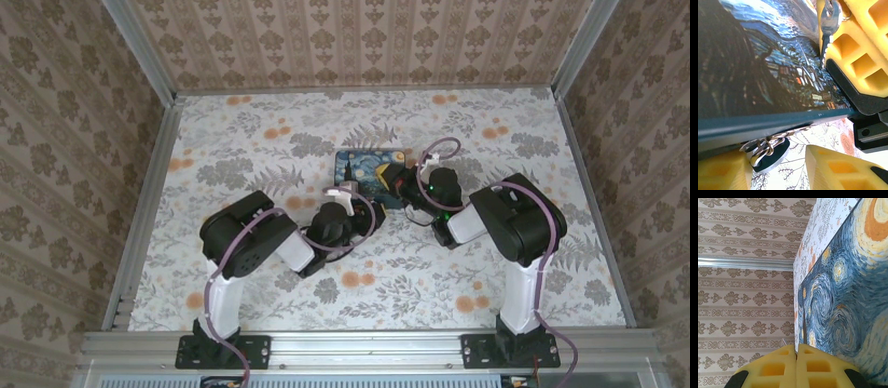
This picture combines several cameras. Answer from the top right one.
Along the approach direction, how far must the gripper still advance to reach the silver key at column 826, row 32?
Roughly 0.9cm ahead of the tips.
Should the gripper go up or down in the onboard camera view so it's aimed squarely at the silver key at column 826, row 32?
It's up.
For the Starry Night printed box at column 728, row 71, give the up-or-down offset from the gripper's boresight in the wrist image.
Should be 6.1cm up.
